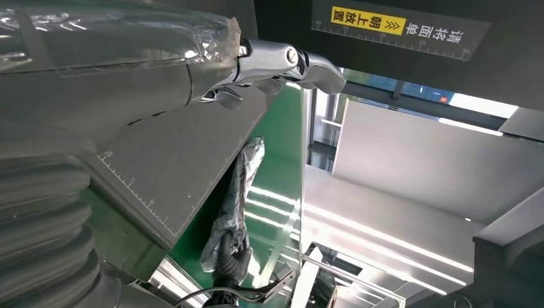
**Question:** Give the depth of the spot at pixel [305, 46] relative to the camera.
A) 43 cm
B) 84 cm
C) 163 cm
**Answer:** A

